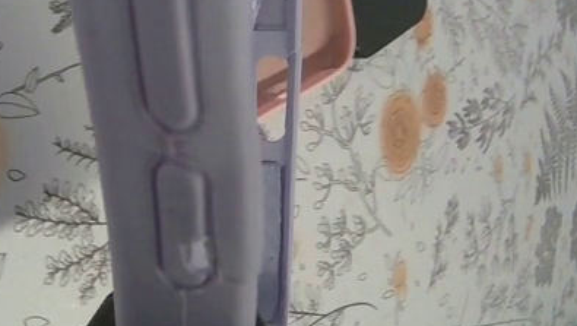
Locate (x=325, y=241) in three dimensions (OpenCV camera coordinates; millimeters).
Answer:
(13, 30, 258)

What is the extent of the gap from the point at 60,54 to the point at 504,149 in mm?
336

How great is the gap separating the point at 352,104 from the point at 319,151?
1.19 inches

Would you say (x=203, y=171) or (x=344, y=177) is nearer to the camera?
(x=203, y=171)

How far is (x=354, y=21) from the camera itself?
25.0 centimetres

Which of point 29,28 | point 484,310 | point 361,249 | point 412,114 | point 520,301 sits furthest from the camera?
point 520,301

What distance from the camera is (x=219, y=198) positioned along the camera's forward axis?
0.152 ft

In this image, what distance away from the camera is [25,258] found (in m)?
0.146

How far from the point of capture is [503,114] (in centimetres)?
42.0

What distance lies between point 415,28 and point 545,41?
0.700ft

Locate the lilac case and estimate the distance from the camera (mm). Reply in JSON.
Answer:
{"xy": [159, 41], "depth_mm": 40}

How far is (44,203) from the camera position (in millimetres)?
149

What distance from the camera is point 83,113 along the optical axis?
0.511 ft

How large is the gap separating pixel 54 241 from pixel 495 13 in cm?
32.6

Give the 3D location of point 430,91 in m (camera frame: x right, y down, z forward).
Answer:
(0.068, -0.036, 0.329)

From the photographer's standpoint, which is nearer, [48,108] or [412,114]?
[48,108]

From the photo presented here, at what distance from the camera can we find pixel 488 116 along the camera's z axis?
15.66 inches

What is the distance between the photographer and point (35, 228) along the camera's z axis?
0.147m
